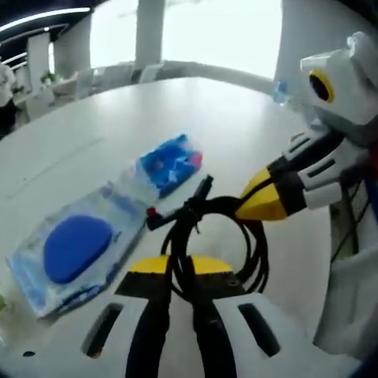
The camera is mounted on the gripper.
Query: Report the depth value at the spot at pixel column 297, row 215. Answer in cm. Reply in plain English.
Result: Roughly 25.6 cm from the viewpoint.
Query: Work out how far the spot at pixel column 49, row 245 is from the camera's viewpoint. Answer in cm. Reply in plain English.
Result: About 15.0 cm.
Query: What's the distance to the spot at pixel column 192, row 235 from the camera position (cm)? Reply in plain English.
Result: The depth is 21.5 cm.
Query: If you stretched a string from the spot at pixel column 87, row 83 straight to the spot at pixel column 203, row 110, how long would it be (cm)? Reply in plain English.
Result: It comes to 230.4 cm.
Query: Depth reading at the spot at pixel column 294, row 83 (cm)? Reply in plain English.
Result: Looks like 136.0 cm.
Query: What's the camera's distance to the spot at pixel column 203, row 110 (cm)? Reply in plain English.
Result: 59.9 cm, roughly.
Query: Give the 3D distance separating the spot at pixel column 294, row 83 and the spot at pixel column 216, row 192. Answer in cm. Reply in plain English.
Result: Close to 201.0 cm.
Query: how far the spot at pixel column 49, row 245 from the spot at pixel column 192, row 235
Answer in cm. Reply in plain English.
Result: Looks like 19.6 cm.
